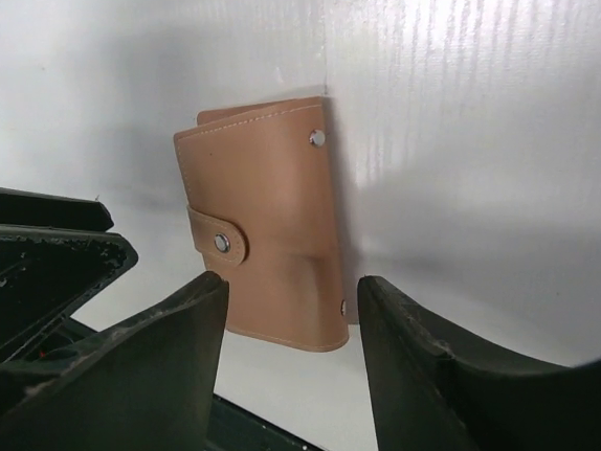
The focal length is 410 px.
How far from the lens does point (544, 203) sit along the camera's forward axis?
131 mm

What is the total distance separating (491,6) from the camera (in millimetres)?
124

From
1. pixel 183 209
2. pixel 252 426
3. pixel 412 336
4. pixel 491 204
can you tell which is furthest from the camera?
pixel 252 426

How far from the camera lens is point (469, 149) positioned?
0.456 ft

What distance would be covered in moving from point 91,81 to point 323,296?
0.190m

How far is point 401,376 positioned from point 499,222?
0.246 feet

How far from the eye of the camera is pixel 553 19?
4.58 inches

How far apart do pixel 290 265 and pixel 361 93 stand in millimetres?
74

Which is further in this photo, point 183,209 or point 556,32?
point 183,209

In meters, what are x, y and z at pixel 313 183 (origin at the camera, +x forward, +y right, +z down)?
(0.163, 0.005, -0.016)

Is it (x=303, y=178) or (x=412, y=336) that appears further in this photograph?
(x=303, y=178)

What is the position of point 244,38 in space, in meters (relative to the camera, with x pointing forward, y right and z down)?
(0.175, -0.024, -0.080)

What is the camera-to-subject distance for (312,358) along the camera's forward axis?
21.1cm

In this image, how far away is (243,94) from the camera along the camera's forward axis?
0.184 metres

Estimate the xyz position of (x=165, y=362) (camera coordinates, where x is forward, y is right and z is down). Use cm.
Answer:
(8.5, -2.8, 2.9)

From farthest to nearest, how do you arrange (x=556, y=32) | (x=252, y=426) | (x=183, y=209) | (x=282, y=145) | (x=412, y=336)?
(x=252, y=426), (x=183, y=209), (x=282, y=145), (x=556, y=32), (x=412, y=336)

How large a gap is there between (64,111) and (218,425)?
0.237 meters

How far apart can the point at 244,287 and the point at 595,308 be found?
13.6 cm

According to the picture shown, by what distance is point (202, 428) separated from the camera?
0.119 meters

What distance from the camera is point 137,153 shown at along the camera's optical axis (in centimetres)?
23.9

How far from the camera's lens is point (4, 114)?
12.55 inches

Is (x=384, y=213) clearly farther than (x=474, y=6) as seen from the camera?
Yes

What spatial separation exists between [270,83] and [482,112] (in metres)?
0.086
